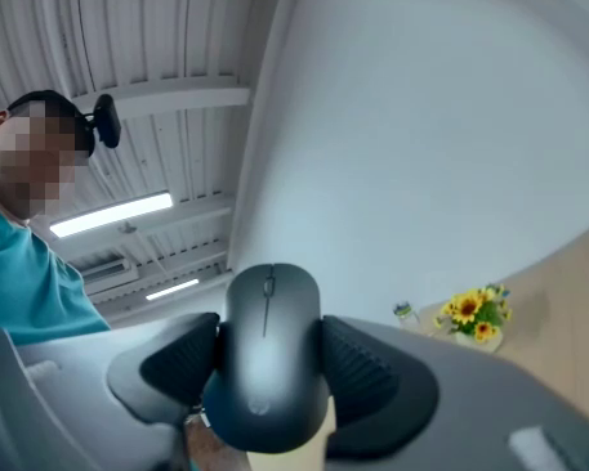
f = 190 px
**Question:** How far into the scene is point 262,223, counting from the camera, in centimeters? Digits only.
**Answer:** 233

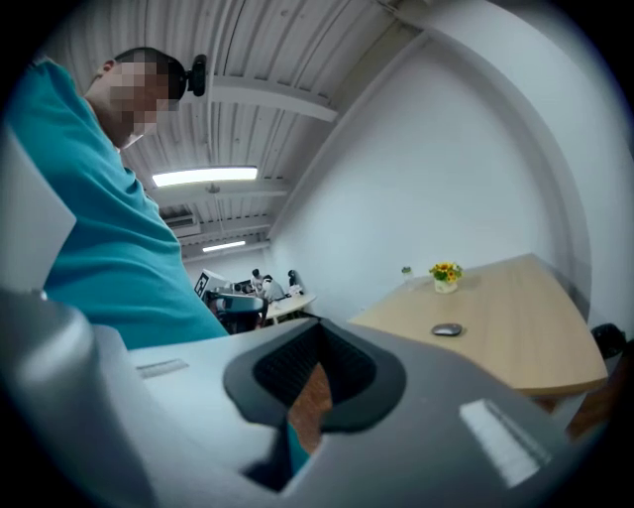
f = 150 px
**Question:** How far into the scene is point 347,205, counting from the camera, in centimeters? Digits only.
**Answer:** 178

